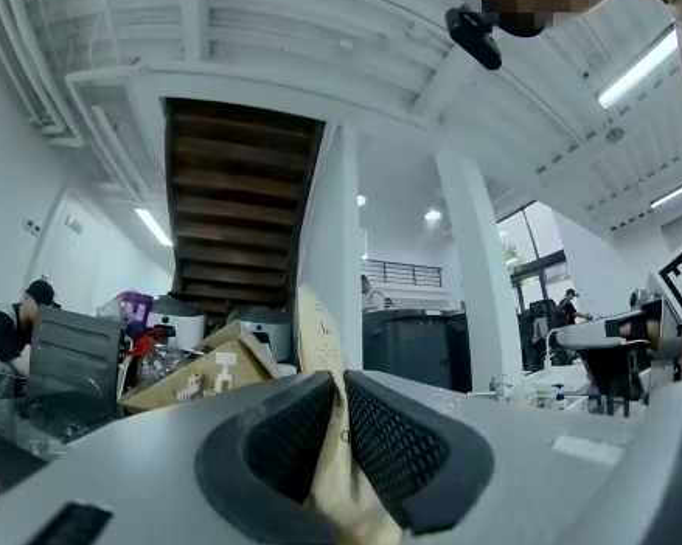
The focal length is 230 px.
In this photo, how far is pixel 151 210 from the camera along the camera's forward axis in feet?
8.488

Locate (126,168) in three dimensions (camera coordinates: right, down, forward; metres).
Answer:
(-2.276, -1.056, 1.814)

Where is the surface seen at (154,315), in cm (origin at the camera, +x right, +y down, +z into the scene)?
(-131.4, 33.1, 140.5)

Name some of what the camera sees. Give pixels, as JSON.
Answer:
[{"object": "long tan tube", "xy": [311, 326]}]

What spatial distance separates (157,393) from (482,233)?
6.173 ft

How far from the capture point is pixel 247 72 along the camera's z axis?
117.2 cm

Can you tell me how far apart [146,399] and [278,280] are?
84.96 inches

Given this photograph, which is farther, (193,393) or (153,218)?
(153,218)

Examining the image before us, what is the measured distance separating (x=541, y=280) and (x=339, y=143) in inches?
252.96

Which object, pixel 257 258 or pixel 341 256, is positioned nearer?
pixel 341 256

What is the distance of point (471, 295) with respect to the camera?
145.9 centimetres

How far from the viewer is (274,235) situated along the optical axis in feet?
7.926

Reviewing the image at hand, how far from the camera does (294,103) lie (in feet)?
4.612

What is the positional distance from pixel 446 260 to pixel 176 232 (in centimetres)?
567.5

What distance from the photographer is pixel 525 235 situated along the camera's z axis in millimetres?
5459

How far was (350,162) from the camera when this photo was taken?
1.510 metres

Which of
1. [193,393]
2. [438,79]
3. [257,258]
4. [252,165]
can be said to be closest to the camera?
[193,393]

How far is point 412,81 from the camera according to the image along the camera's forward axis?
1.449 metres
